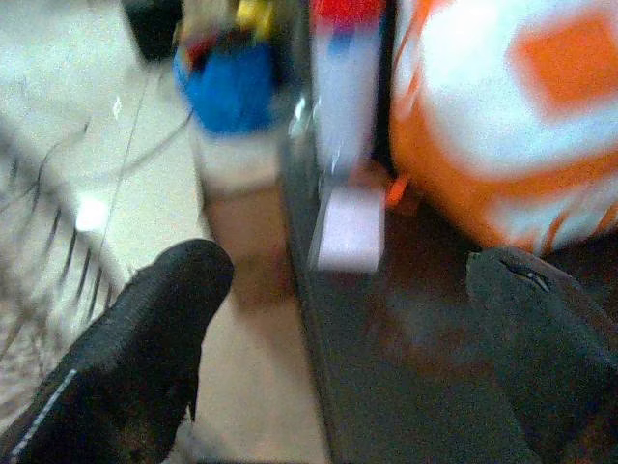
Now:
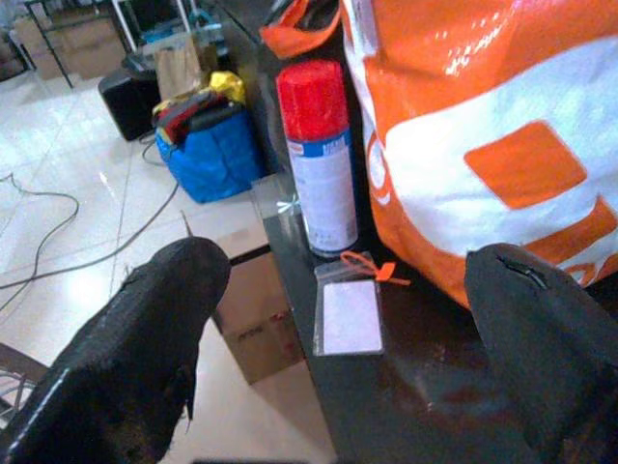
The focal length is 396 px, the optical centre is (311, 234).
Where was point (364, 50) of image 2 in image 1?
out of view
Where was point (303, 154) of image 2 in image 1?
[327, 50]
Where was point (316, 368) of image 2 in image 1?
[310, 277]
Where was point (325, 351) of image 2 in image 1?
[322, 262]
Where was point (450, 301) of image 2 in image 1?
[459, 231]
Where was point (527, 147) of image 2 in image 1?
[584, 38]
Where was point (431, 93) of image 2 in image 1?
out of view
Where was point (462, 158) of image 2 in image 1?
[505, 47]
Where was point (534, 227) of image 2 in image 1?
[569, 143]
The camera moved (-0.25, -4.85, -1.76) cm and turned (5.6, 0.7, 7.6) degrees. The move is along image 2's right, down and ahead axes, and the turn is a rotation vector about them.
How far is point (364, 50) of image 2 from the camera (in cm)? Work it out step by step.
Same point in image 1: out of view, so can't triangulate
Depth ≈ 25.2 cm
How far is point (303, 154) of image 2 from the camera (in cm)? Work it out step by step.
Same point in image 1: (327, 50)
Lens distortion: small
Without the rotation = (327, 50) rotated by (-5.6, -0.7, -7.6) degrees = (301, 95)
Parallax in y = 95 - 154 = -59 px
Pixels from centre = 95 - 234 = -139 px
Depth = (focal length * move down - pixels from centre * move ahead) / parallax = (396 * (-4.85) - (-139) * (-1.76)) / (-59) = (-1920.6 - 244.64) / (-59) = -2165.24 / (-59) = 36.7 cm
